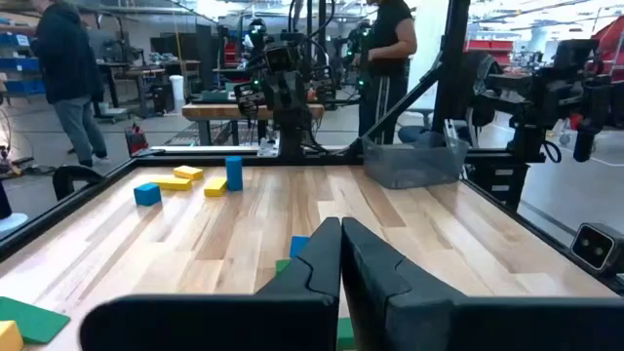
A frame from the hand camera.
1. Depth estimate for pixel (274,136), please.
about 92.8 cm
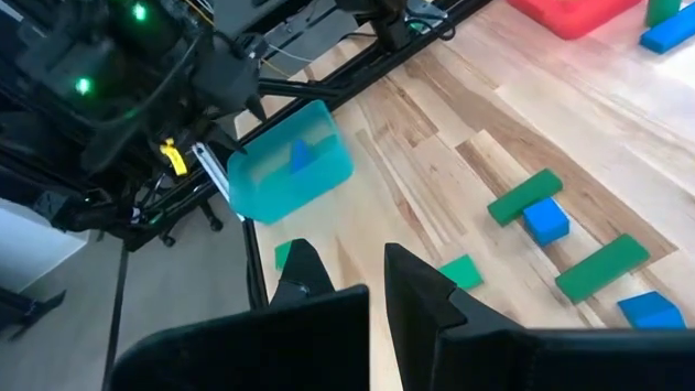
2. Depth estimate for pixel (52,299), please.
about 249.1 cm
